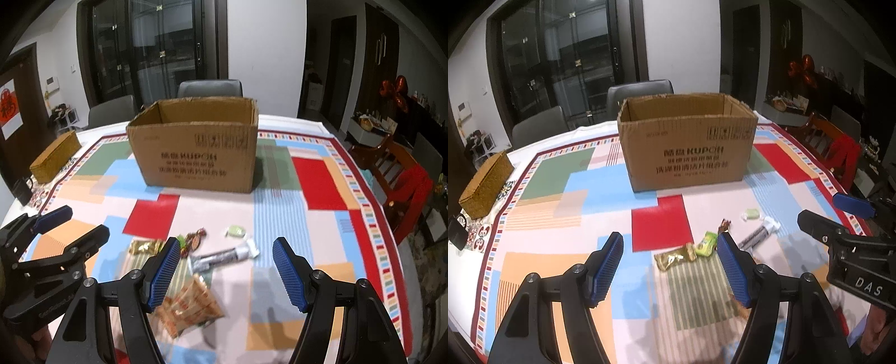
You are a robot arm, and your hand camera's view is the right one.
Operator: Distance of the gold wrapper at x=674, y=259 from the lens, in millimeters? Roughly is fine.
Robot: Roughly 229 millimetres
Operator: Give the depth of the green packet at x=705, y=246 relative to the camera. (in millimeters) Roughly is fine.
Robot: Roughly 233 millimetres
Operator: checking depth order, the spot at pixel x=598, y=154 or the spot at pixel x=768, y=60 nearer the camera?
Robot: The spot at pixel x=598, y=154
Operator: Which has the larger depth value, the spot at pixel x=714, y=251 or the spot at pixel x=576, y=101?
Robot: The spot at pixel x=576, y=101
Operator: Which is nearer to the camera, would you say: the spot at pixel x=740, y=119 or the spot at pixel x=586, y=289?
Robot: The spot at pixel x=586, y=289
